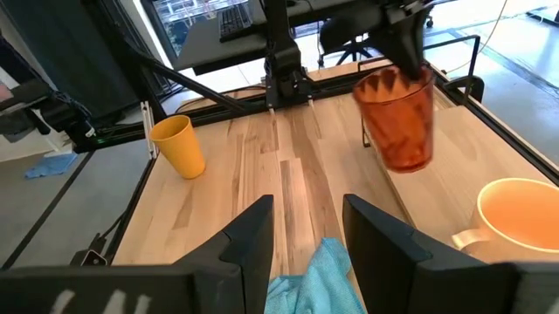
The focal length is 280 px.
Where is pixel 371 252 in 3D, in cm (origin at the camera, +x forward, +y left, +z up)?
(7.9, -2.4, -2.6)

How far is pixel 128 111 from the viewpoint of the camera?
314.4cm

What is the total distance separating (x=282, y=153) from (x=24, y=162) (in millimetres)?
3419

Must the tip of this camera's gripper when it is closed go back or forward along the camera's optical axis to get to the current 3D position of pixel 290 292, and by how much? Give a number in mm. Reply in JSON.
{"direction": "forward", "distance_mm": 255}

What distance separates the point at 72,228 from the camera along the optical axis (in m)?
1.930

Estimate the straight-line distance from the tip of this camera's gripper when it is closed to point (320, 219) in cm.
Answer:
38.8

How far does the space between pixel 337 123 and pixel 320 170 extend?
0.548 feet

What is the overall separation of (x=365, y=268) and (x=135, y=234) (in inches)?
22.46

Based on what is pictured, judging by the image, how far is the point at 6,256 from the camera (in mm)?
1853

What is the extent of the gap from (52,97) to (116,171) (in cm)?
185.9

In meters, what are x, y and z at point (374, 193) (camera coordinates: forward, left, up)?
(0.504, -0.157, -0.062)

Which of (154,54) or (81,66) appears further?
(154,54)

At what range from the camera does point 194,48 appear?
120.6cm

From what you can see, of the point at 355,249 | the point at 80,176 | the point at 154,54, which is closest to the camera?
the point at 355,249

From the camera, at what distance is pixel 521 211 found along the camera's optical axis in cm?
31.0

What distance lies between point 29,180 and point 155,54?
74.24 inches

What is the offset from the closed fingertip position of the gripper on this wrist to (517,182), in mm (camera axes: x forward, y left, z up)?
(187, -234, -7)

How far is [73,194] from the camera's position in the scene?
88.47 inches

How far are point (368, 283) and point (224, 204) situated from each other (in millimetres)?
501

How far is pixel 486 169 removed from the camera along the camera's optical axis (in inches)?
17.11

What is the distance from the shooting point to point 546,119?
6.024 feet

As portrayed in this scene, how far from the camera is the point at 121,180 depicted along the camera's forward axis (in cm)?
224.7

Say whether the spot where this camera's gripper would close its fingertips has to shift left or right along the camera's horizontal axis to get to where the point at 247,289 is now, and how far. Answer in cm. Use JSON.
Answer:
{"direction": "left", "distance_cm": 1.9}

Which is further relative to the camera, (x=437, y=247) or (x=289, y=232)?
(x=289, y=232)

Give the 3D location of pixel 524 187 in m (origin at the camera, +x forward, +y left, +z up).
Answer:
(0.295, -0.251, -0.031)

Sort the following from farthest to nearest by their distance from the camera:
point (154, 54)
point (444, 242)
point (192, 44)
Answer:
1. point (154, 54)
2. point (192, 44)
3. point (444, 242)

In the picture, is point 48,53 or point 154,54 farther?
point 154,54
